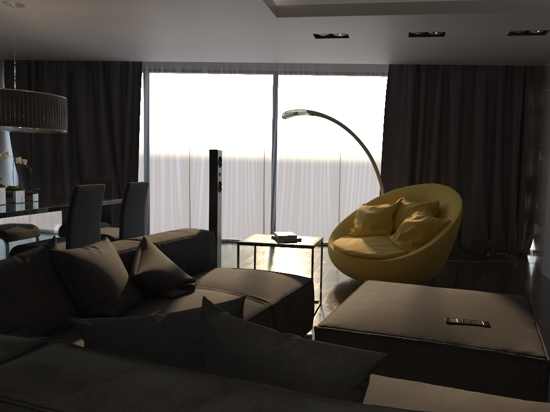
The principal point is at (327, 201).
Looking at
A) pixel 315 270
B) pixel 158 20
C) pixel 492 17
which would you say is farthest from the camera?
pixel 315 270

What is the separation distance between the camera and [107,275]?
2.22 metres

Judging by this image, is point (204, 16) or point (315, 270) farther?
point (315, 270)

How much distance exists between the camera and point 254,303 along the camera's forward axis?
8.46ft

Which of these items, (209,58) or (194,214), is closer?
(209,58)

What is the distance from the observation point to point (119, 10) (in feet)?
13.8

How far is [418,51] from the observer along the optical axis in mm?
5438

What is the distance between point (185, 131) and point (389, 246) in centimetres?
388

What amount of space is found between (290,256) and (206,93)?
271 centimetres

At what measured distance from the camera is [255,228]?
22.6 feet

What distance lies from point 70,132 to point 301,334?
17.8 feet

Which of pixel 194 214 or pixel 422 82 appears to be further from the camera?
pixel 194 214

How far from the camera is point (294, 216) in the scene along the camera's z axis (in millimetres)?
6863

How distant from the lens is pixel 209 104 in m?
6.79

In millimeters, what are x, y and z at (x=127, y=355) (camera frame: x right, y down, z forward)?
(-524, 404, 1237)

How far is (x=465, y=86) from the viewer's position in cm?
630

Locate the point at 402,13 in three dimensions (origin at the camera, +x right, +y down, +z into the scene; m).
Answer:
(0.66, -1.65, 4.14)

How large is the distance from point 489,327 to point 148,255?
1.82 metres

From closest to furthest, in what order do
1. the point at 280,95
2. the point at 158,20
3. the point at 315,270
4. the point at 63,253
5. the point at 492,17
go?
the point at 63,253 → the point at 492,17 → the point at 158,20 → the point at 315,270 → the point at 280,95

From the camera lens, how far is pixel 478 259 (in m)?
6.11

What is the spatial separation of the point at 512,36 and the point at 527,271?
2.62m

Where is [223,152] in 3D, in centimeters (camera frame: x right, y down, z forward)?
(-149, -71, 684)

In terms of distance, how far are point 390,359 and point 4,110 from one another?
365cm
